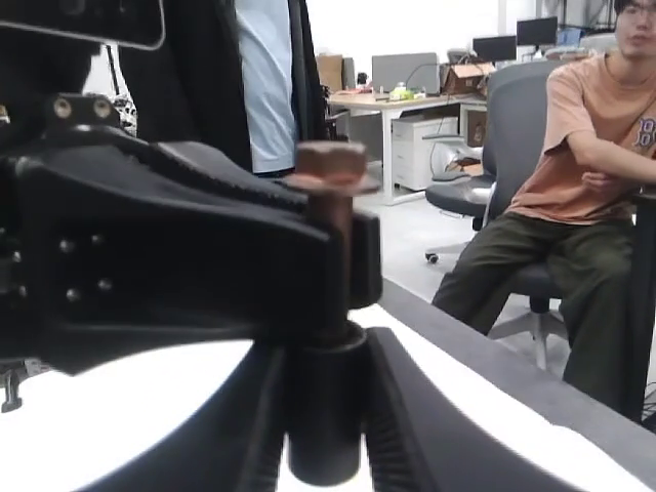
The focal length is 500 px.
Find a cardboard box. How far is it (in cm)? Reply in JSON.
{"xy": [463, 77], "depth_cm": 339.0}
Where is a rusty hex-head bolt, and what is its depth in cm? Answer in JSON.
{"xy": [331, 168], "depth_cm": 9.7}
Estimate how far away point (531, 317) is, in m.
1.681
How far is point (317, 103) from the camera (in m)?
1.343
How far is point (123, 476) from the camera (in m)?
0.061
